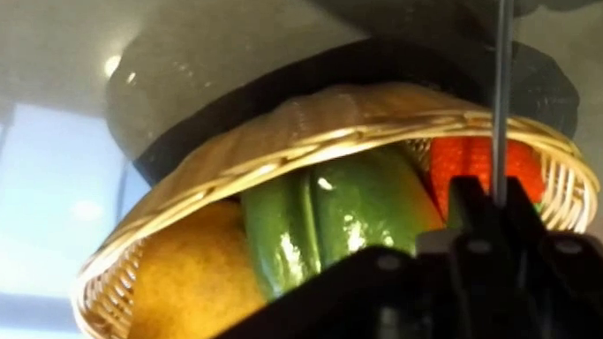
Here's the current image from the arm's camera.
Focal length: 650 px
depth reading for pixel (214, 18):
23.7 centimeters
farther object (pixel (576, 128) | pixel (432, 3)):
pixel (576, 128)
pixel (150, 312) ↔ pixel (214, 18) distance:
12.0 centimeters
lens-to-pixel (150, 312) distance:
27.0 centimeters
